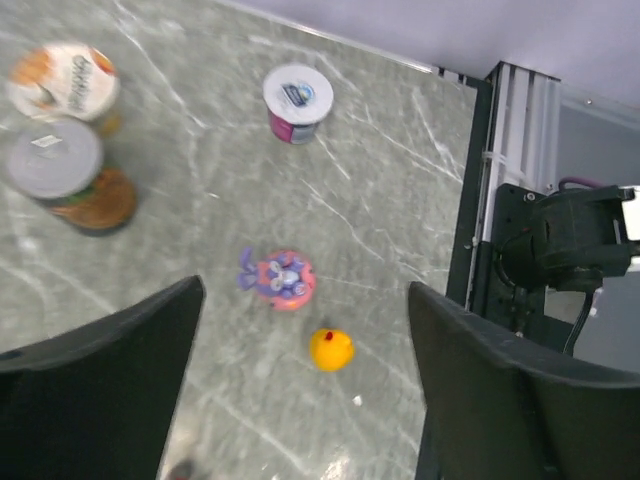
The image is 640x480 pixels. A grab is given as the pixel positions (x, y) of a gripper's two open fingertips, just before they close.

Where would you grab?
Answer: [[255, 101], [335, 117]]

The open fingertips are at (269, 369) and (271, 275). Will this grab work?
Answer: No

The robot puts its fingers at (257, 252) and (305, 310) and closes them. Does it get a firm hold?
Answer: Yes

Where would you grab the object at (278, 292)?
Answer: [[276, 311], [278, 243]]

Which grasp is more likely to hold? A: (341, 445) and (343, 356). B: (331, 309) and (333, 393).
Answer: B

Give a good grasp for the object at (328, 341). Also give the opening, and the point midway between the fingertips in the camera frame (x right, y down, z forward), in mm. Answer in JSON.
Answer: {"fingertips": [[326, 319], [331, 382]], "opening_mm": 59, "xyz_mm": [10, 104, 378]}

